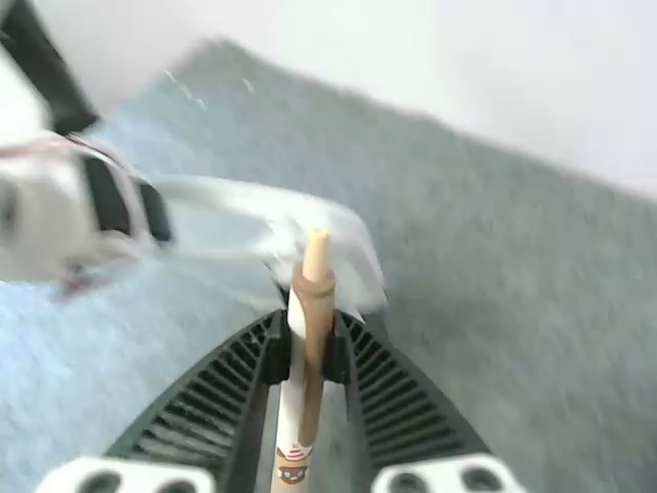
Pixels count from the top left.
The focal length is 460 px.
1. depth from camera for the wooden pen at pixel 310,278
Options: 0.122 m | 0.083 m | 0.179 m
0.122 m
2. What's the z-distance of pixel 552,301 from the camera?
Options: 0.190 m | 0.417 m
0.417 m
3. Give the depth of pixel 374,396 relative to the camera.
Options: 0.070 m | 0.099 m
0.099 m
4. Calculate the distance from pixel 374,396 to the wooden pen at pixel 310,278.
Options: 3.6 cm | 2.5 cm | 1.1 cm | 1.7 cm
3.6 cm
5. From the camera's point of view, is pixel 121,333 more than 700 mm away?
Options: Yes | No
No
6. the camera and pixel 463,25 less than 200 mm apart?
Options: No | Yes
No
